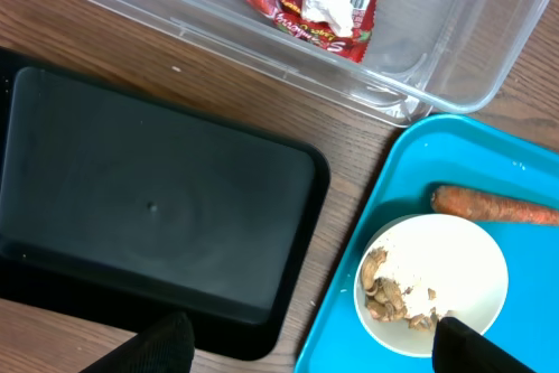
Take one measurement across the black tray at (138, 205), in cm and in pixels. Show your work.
Actual size: about 18.7 cm
Edges: (80, 316), (149, 100)
Apparent size = sqrt((149 - 80)^2 + (316 - 100)^2) = 227 px
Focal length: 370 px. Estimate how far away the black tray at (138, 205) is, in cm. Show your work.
Depth = focal length * actual size / apparent size = 370 * 18.7 / 227 = 30.5 cm
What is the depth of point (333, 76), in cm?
28.8
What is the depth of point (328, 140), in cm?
30.4
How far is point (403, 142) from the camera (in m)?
0.293
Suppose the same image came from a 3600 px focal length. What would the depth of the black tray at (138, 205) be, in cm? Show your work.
Depth = focal length * actual size / apparent size = 3600 * 18.7 / 227 = 296.6 cm
